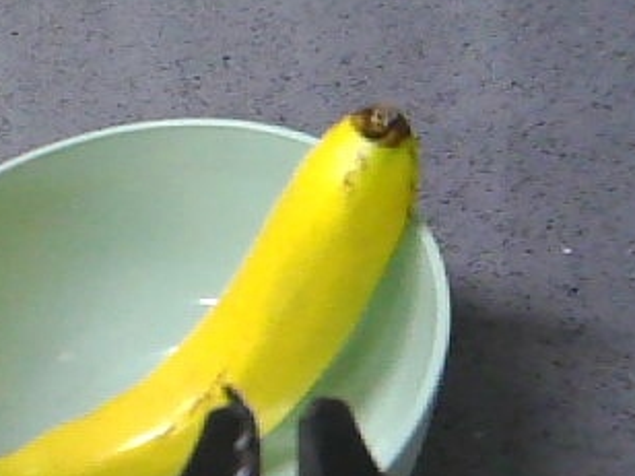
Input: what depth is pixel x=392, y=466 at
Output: roughly 25.4cm
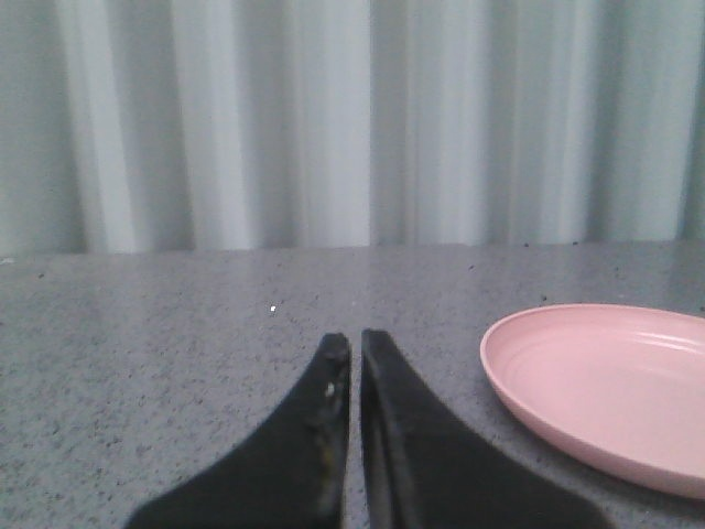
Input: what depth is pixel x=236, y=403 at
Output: roughly 34.0cm
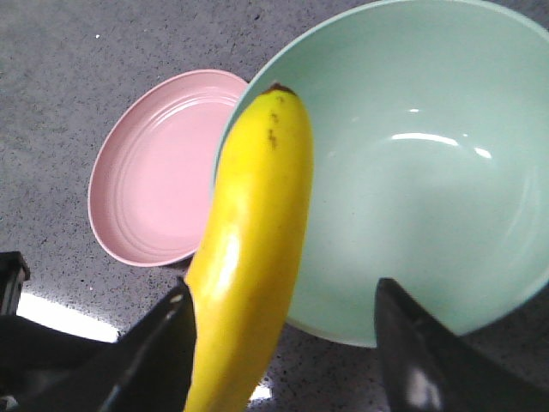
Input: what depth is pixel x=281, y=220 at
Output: roughly 16.7cm
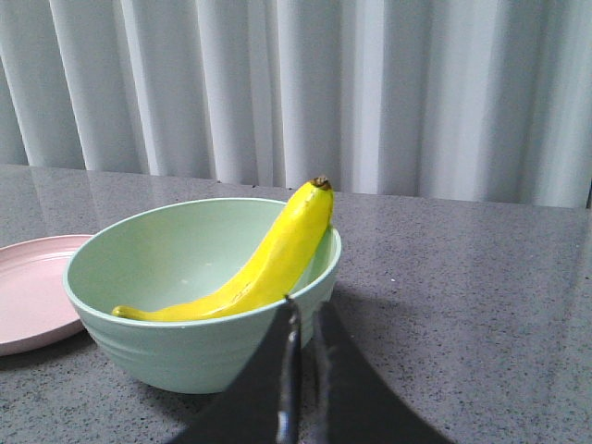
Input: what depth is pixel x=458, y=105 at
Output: roughly 63.6cm
